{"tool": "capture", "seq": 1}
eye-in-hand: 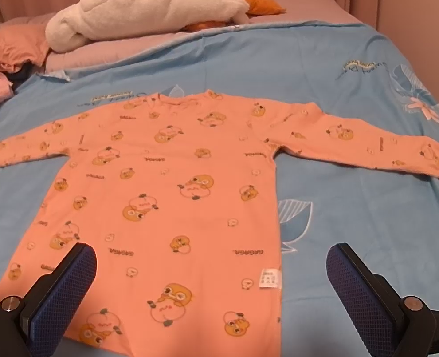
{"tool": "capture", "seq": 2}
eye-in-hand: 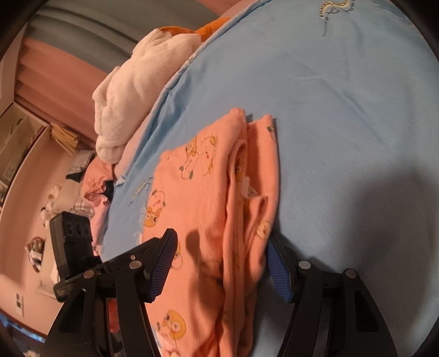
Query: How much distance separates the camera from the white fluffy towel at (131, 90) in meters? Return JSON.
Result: {"value_m": 0.364}
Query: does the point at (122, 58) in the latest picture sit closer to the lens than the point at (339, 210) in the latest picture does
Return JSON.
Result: {"value": false}
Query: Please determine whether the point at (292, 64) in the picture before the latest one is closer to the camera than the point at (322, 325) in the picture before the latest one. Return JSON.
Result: {"value": false}
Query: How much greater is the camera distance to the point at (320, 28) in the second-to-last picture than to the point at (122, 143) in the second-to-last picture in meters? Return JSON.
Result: {"value_m": 0.174}
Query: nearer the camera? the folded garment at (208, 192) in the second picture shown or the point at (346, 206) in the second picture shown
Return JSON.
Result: {"value": "point at (346, 206) in the second picture shown"}
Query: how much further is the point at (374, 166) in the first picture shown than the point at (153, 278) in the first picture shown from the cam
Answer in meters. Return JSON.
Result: {"value_m": 0.083}
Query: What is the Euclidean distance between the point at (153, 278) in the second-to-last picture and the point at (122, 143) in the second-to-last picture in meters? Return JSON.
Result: {"value_m": 0.255}
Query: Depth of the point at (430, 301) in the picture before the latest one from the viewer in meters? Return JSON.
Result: {"value_m": 0.214}
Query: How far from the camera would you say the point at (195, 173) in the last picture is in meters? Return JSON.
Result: {"value_m": 0.158}
